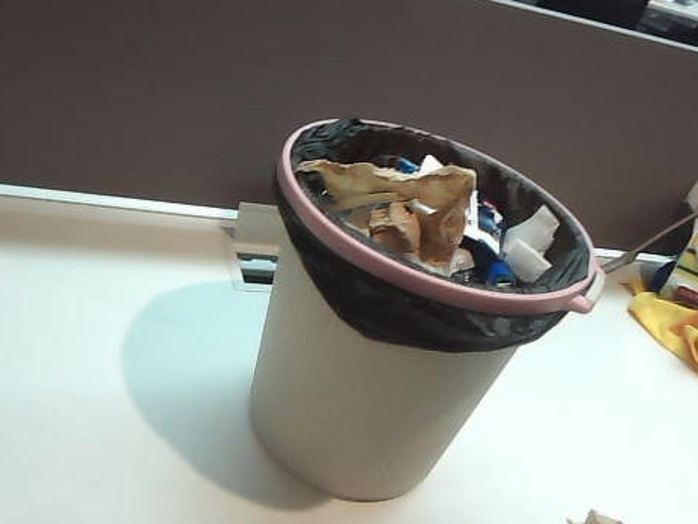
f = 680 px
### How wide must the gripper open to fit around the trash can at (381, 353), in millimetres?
roughly 221mm

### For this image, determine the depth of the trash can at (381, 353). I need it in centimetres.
roughly 48.2cm

